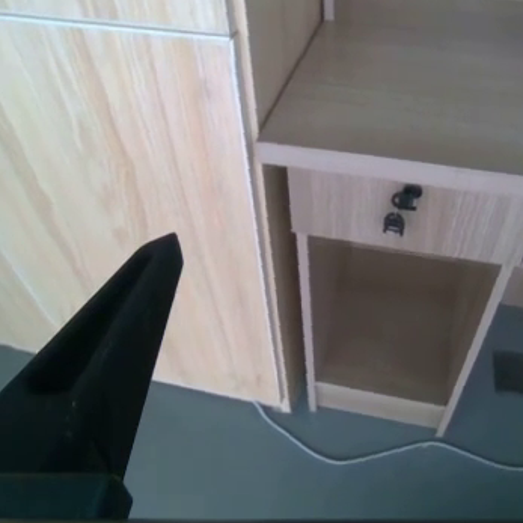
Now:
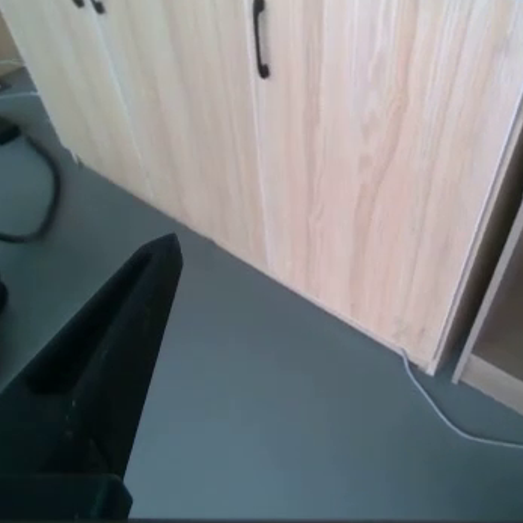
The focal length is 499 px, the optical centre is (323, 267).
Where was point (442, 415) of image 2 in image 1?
[308, 450]
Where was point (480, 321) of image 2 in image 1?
[309, 353]
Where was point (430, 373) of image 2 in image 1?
[286, 410]
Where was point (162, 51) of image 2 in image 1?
out of view
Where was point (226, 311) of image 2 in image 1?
hidden
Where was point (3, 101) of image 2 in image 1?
out of view
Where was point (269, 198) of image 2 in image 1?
[39, 292]
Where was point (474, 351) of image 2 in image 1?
[317, 379]
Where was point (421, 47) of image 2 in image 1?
[119, 107]
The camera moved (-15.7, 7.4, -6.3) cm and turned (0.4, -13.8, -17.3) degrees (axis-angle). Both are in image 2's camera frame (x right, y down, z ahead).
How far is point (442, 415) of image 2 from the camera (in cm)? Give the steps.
In image 1: (308, 450)
Lens distortion: small
With the camera's turn undone = (308, 450) rotated by (-0.4, 13.8, 17.3) degrees = (372, 461)
Parallax in x = 372 - 442 = -70 px
Pixels from centre = 372 - 323 = 49 px
Depth = (focal length * move right - pixels from centre * move ahead) / parallax = (499 * (-15.7) - 49 * (-6.3)) / (-70) = (-7834.3 - (-308.7)) / (-70) = -7525.6 / (-70) = 107.5 cm
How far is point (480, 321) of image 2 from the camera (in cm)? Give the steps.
In image 1: (309, 353)
Lens distortion: small
With the camera's turn undone = (309, 353) rotated by (-0.4, 13.8, 17.3) degrees = (403, 368)
Parallax in x = 403 - 480 = -77 px
Pixels from centre = 403 - 323 = 80 px
Depth = (focal length * move right - pixels from centre * move ahead) / parallax = (499 * (-15.7) - 80 * (-6.3)) / (-77) = (-7834.3 - (-504)) / (-77) = -7330.3 / (-77) = 95.2 cm
